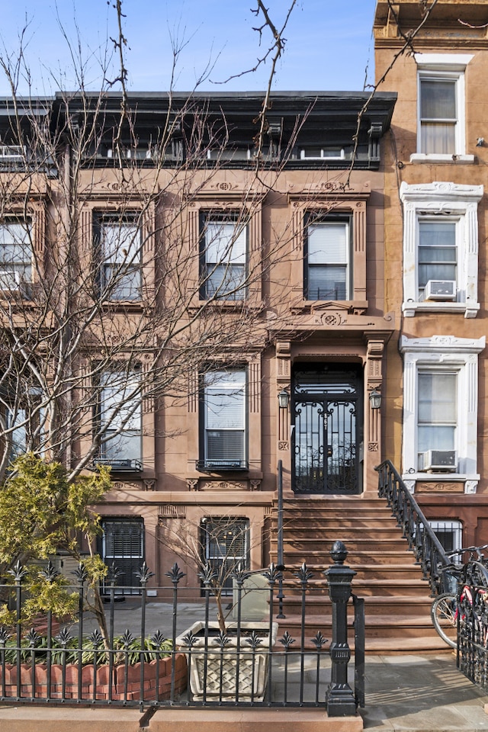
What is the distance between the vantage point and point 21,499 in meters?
6.57

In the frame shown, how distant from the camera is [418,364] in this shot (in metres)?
13.2

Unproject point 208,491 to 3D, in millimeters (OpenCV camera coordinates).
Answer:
(-671, 2372, 12922)

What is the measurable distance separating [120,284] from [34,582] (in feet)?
21.2

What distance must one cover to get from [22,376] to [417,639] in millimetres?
6127

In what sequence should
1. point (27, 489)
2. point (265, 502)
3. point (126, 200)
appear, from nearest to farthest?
point (27, 489) → point (126, 200) → point (265, 502)

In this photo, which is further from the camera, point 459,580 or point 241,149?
point 241,149

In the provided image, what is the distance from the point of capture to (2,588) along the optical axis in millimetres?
7195

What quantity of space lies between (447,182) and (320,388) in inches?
185

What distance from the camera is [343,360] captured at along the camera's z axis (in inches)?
523

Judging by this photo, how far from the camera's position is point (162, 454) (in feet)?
43.1

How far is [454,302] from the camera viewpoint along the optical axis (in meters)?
13.1

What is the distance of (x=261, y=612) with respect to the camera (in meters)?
10.6

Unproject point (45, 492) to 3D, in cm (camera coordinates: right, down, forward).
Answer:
(-192, 123, 661)

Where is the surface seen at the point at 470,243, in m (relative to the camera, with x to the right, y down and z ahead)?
(4.36, -2.36, 13.18)

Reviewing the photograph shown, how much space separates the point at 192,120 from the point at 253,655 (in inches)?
386

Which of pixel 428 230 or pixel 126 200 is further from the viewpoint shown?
pixel 428 230

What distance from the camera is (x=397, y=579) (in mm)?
10375

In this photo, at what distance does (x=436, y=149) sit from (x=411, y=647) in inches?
375

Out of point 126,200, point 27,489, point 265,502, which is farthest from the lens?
point 265,502

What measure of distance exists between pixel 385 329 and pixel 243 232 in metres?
3.35

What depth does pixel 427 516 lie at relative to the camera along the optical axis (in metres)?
12.8

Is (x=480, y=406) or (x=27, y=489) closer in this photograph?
(x=27, y=489)
